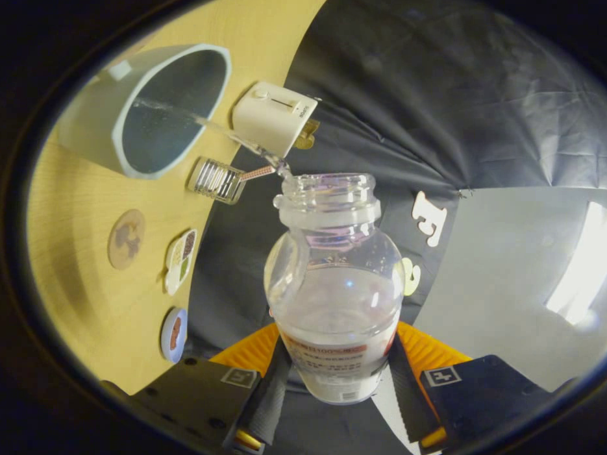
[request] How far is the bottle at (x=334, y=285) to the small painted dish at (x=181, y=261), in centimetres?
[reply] 43.4 centimetres or so.
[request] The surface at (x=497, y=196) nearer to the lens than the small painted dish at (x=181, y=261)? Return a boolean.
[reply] False
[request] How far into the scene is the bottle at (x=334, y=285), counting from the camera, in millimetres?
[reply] Looks like 81 millimetres.
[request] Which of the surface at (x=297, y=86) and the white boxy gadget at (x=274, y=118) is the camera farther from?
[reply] My answer is the surface at (x=297, y=86).
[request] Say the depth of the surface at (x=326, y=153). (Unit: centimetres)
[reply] 93.6 centimetres.
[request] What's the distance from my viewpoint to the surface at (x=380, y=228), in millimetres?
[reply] Estimated at 1049 millimetres.
